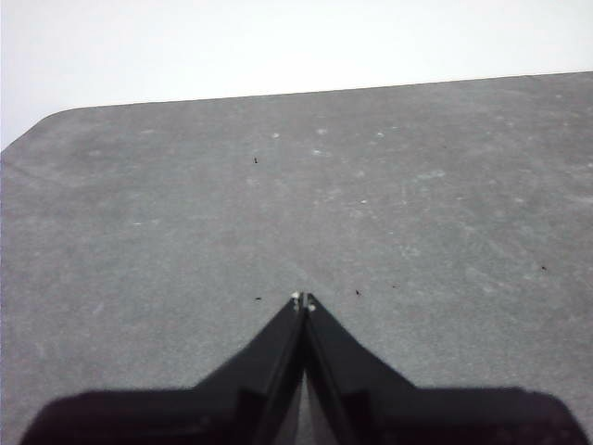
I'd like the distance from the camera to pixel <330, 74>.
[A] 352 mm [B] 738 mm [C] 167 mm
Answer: [B] 738 mm
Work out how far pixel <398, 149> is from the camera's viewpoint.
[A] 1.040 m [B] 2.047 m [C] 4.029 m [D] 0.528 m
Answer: [D] 0.528 m
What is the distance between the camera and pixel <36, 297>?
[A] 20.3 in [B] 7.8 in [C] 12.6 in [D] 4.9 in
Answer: [C] 12.6 in
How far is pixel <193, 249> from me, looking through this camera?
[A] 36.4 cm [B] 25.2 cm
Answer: [A] 36.4 cm
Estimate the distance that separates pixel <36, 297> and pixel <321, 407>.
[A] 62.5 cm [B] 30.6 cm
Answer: [B] 30.6 cm
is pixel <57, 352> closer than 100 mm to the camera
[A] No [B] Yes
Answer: [A] No
